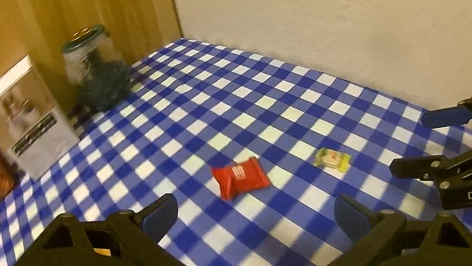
measured depth of the checked tabletop near (227, 105) - 464 millimetres
the red snack packet near (240, 182) distance to camera - 318 millimetres
the red snack packet near (240, 182) long side - 61 millimetres
the red snack packet near (240, 182) est. width - 38 millimetres
